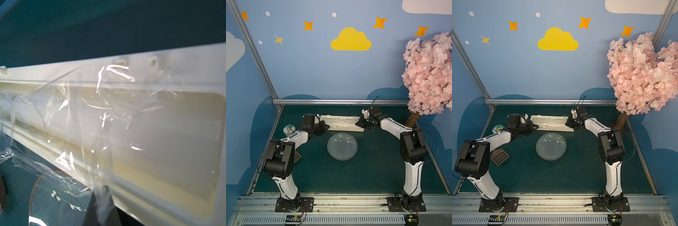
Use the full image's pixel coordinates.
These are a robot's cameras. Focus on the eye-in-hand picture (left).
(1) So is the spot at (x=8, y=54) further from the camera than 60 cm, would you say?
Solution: No.
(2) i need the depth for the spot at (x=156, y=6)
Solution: About 16.3 cm.
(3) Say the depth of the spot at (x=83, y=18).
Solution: About 22.5 cm.
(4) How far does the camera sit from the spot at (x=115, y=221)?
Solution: About 6.7 cm.
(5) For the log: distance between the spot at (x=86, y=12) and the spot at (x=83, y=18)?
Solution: About 0.9 cm.
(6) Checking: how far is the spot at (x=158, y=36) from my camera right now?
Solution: About 16.2 cm.
